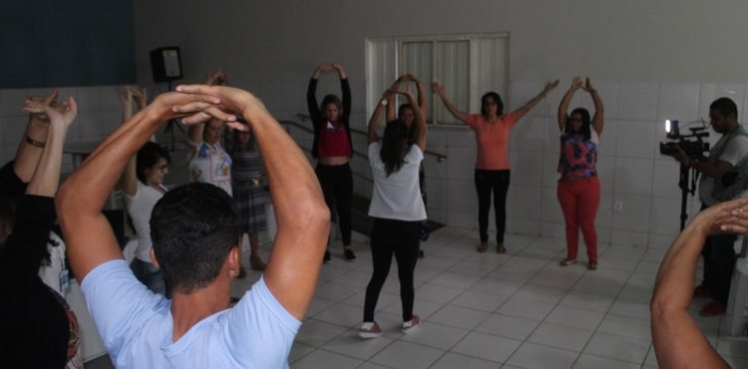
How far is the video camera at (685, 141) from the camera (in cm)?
504.3
